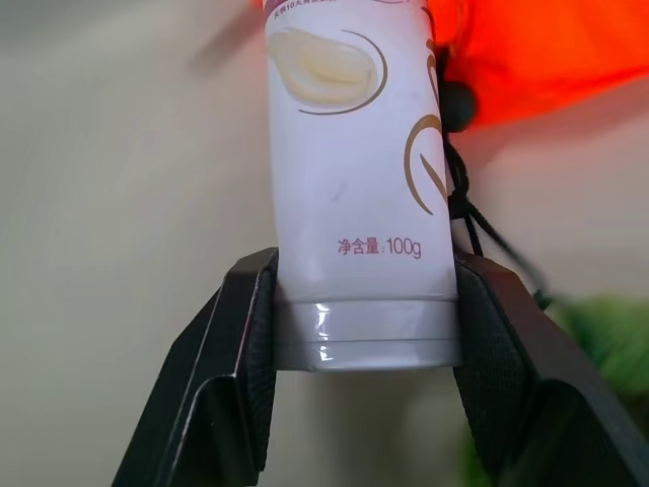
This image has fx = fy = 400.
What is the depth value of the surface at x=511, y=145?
The surface at x=511, y=145 sits about 5.0 inches away.

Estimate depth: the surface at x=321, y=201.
The surface at x=321, y=201 sits about 3.3 inches away.

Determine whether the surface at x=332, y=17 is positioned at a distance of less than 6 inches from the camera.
yes

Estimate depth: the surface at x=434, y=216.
Maybe 3.4 inches.

